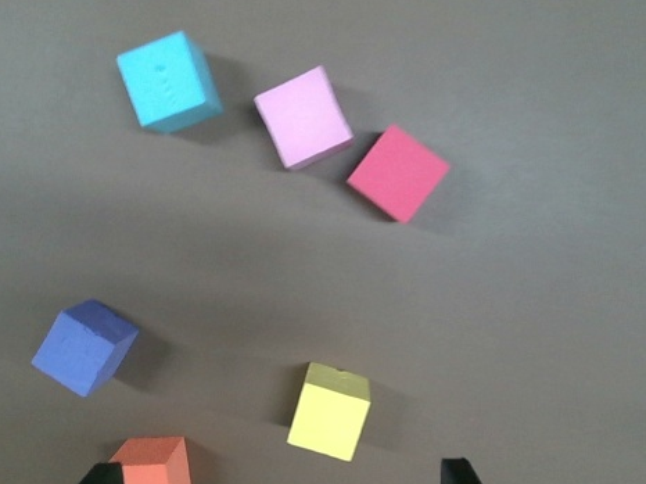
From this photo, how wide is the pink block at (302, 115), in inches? 2.3 inches
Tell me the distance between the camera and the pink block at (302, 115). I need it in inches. 17.1 inches
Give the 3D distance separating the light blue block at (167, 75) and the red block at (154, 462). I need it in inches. 13.4 inches
